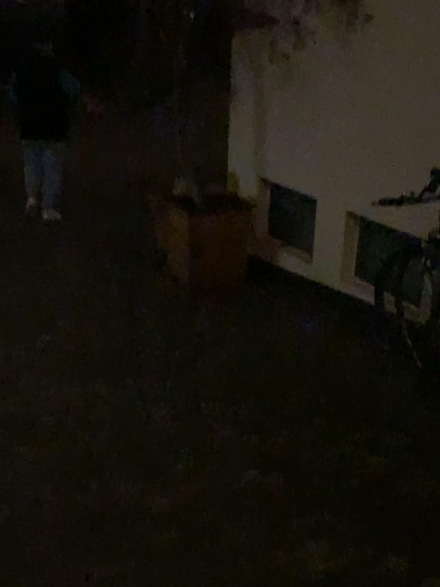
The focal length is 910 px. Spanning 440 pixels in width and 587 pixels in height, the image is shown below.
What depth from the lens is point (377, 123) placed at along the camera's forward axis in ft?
16.5

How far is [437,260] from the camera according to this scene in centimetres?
409

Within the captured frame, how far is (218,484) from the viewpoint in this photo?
126 inches

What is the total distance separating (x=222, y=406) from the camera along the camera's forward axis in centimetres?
397

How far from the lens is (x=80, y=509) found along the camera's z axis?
2.96 metres

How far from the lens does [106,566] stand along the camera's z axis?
2.62m

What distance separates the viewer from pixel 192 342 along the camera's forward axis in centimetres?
495
